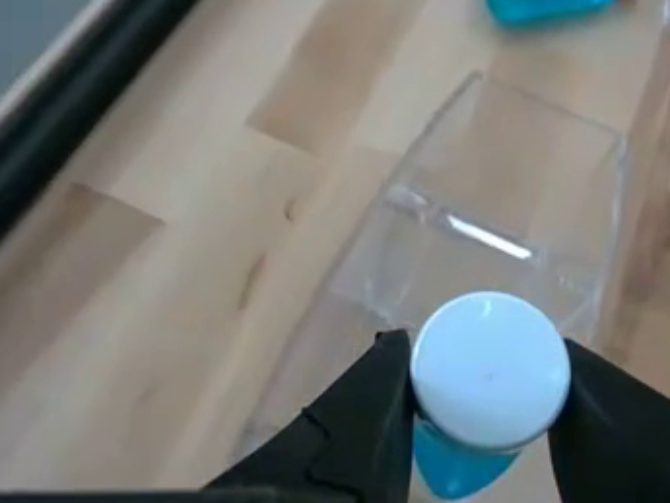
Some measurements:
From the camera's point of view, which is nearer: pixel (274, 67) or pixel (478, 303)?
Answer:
Pixel (478, 303), by the look of it.
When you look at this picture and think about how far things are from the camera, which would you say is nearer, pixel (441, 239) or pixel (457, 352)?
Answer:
Pixel (457, 352) is in front.
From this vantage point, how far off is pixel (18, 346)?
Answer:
Close to 24.1 cm.
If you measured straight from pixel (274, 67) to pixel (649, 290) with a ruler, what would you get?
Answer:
~19.5 cm
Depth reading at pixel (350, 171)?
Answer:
About 27.4 cm.
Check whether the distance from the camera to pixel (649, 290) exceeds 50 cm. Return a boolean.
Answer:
False
